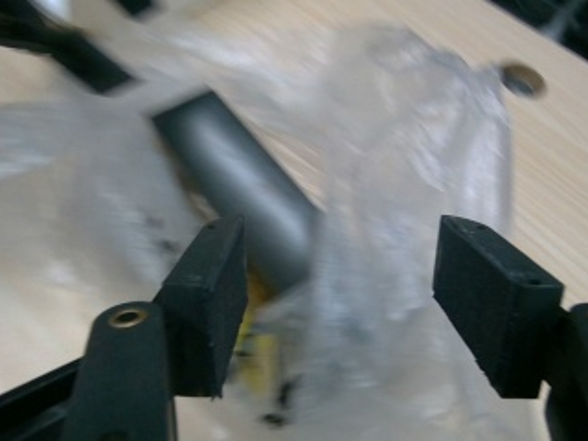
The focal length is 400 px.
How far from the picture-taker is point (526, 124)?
35.1cm

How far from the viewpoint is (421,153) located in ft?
1.007

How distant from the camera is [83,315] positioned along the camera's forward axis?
24.0 centimetres

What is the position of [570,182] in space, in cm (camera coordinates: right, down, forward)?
(23.0, -3.1, 32.3)

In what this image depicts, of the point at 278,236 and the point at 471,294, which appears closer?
the point at 471,294

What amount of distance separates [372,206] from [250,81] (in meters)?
0.155

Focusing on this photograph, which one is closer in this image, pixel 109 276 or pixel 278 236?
pixel 278 236

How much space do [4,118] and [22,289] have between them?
5.55 inches

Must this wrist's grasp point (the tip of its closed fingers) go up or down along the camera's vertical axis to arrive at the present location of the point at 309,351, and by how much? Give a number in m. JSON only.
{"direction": "down", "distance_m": 0.064}

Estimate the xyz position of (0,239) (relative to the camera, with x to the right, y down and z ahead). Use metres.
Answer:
(-0.186, 0.012, 0.258)

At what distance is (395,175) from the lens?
296 millimetres

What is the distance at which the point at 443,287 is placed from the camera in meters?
0.095

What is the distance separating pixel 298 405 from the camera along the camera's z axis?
216mm

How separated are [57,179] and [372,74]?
26.4 cm

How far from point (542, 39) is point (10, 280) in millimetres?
519

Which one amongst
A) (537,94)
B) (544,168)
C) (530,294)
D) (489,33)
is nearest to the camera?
(530,294)

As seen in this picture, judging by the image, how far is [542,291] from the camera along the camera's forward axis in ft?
0.222

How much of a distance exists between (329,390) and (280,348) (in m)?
0.037

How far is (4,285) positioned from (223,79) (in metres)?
0.218

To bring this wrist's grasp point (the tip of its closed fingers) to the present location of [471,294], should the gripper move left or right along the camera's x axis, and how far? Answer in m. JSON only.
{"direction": "right", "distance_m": 0.025}

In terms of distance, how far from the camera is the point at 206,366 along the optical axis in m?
0.073

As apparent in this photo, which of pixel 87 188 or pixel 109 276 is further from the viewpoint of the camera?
pixel 87 188

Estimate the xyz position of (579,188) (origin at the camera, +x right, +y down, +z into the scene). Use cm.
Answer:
(23.7, -2.7, 32.2)

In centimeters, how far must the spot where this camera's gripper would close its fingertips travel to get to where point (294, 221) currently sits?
12.3

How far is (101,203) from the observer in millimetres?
277

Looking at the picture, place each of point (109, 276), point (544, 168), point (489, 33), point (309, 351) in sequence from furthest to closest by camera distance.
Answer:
1. point (489, 33)
2. point (544, 168)
3. point (109, 276)
4. point (309, 351)

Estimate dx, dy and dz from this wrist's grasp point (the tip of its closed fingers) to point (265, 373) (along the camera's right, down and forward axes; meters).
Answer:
(-0.027, 0.076, 0.104)
